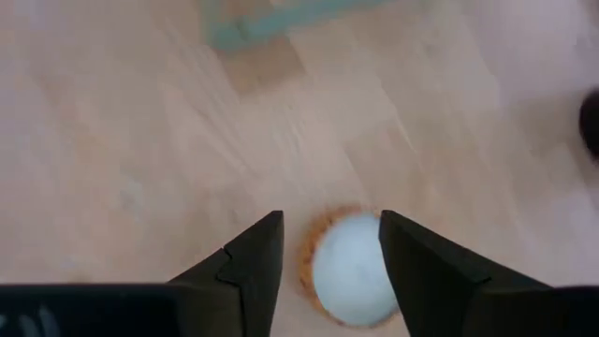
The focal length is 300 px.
What's the move from fingertips to the small round white-topped cup at (352, 267), per gripper axis?
1. 2 cm to the right; 4 cm down; 3 cm forward 2. 2 cm to the right; 4 cm up; 3 cm forward
1. 2 cm to the right; 4 cm down; 3 cm forward
